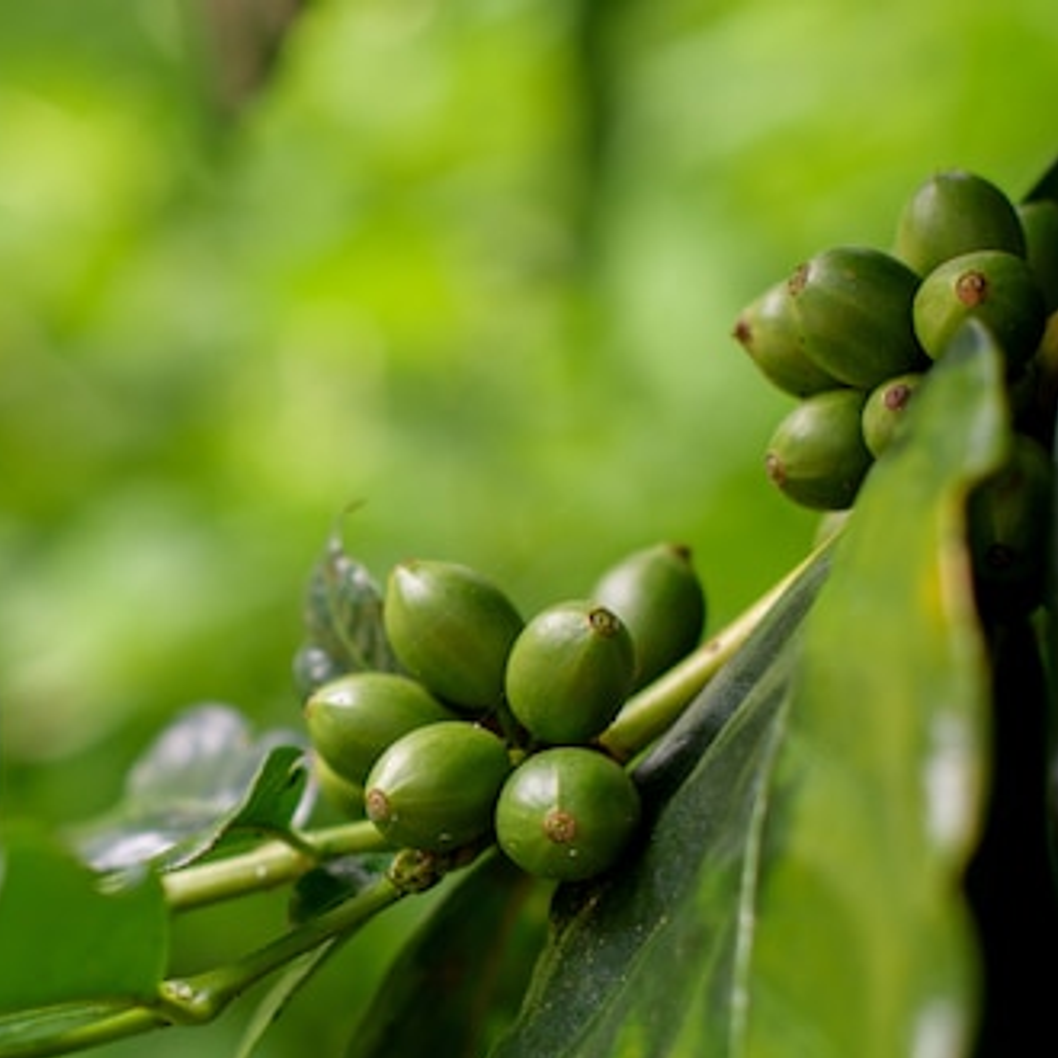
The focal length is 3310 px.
For my depth test, please say which of the spot at pixel (854, 860) and the spot at pixel (428, 841) is the farther object.
The spot at pixel (428, 841).
Estimate how far from the lens the unripe coffee berry at (437, 787) is. (in mm)
Around 312 mm.
Estimate depth: the cluster of green coffee cherry at (902, 331). (in mm)
Around 314 mm.
What's the z-distance of the green twig at (158, 1008) from the camera in mm?
Around 308 mm.
How far into the scene is the spot at pixel (72, 973), counting from the camera in mm?
Around 291 mm.
